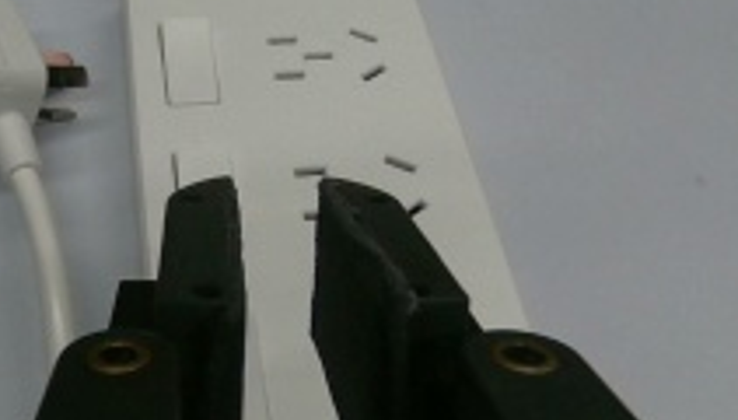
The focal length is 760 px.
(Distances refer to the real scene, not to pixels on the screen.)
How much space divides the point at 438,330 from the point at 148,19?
156 millimetres

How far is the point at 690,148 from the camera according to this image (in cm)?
25.2

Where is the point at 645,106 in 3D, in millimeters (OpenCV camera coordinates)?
(84, -32, 258)

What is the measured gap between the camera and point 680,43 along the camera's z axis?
0.28 meters

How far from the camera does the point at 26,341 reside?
0.17m

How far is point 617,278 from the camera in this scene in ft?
0.73

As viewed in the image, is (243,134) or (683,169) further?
(683,169)

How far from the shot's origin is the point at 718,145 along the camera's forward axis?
0.26 m

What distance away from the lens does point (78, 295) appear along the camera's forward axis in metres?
0.18

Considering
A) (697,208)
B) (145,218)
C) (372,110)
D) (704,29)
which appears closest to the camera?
(145,218)

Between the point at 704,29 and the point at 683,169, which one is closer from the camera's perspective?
the point at 683,169

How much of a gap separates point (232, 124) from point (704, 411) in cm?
13.8

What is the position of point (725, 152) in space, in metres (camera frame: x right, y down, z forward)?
(0.106, -0.017, 0.254)

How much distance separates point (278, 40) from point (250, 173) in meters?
0.04

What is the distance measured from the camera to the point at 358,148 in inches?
7.70

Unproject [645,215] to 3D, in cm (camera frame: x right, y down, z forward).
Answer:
(7.7, 0.2, 23.5)

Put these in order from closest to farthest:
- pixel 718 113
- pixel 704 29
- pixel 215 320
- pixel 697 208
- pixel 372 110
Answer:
1. pixel 215 320
2. pixel 372 110
3. pixel 697 208
4. pixel 718 113
5. pixel 704 29

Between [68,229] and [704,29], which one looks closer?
[68,229]

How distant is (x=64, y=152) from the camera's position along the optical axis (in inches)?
8.05

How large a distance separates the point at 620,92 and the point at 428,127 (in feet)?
0.28

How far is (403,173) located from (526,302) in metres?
0.05

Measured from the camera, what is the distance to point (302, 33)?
0.21 metres

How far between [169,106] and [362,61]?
54 mm
